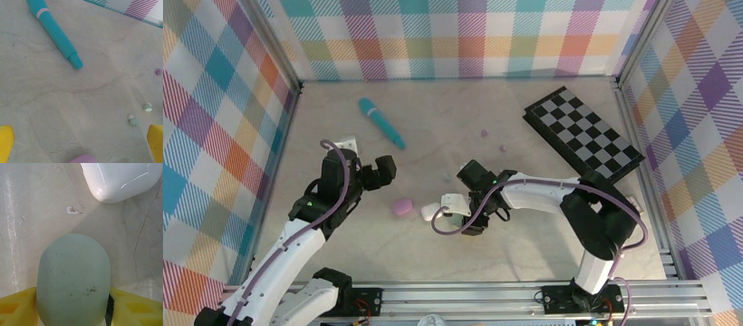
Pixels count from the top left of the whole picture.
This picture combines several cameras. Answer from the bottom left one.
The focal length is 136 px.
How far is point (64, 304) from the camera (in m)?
0.075
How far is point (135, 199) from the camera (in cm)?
9.4
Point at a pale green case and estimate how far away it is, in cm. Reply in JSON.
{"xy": [73, 279], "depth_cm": 7.6}
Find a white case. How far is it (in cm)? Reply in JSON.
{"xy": [121, 177], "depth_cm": 7.4}
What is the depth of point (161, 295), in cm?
9.7
